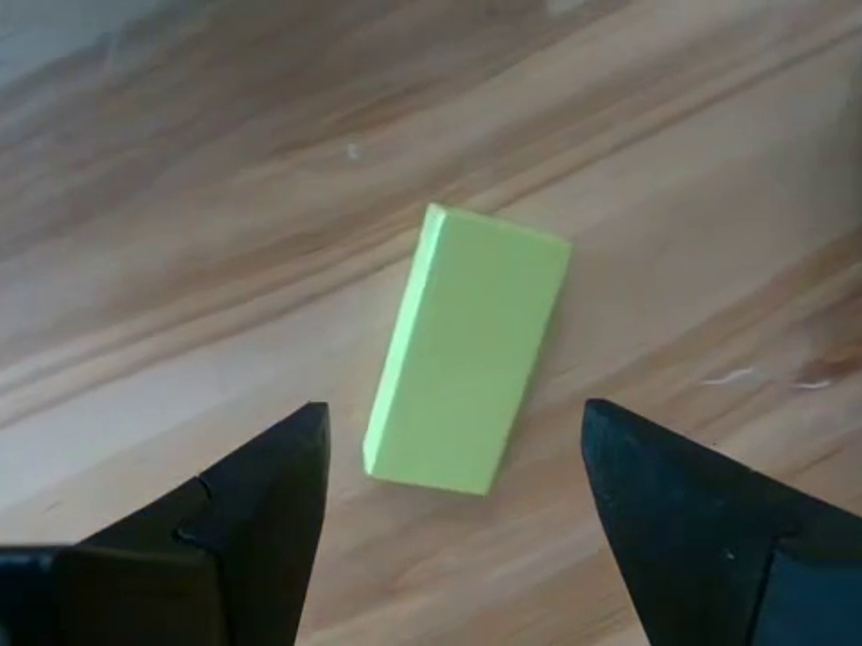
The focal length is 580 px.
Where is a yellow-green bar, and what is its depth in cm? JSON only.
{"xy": [467, 347], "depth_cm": 13.5}
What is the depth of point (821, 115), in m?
0.138
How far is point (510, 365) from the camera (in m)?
0.137
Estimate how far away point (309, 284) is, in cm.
13.2
